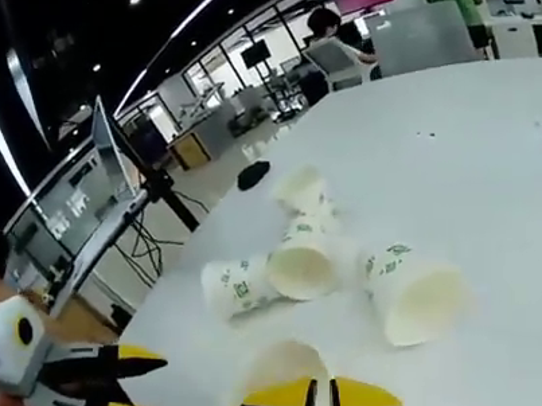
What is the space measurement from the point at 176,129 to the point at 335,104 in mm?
5562

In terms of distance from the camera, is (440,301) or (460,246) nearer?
(440,301)

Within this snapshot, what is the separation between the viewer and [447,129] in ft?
1.41

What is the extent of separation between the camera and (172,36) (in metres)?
4.05

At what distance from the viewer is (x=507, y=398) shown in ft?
0.36

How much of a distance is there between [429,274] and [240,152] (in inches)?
163.98

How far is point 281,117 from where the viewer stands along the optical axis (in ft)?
15.32

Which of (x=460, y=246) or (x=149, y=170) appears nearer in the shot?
(x=460, y=246)

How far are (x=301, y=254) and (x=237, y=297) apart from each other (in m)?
0.10

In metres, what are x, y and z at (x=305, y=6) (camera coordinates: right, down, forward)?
(0.447, -3.674, 4.298)

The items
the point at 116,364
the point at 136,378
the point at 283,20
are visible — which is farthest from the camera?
the point at 283,20

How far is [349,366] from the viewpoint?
0.21 metres

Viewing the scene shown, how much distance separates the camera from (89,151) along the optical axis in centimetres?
523.3

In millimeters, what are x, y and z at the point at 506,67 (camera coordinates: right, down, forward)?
(646, -434, 543)

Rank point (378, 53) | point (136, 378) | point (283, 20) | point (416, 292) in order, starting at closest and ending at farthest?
point (416, 292) → point (136, 378) → point (378, 53) → point (283, 20)

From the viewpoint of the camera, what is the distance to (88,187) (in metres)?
5.20

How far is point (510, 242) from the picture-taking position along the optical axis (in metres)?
0.20

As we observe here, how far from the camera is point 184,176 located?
16.768ft

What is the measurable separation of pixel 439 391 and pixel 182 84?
22.028ft

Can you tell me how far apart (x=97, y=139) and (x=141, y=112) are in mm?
6035

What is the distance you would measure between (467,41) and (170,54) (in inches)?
220.59

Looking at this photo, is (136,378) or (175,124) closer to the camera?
(136,378)

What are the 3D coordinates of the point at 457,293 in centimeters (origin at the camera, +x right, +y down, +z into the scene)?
(14.6, 6.9, 17.9)
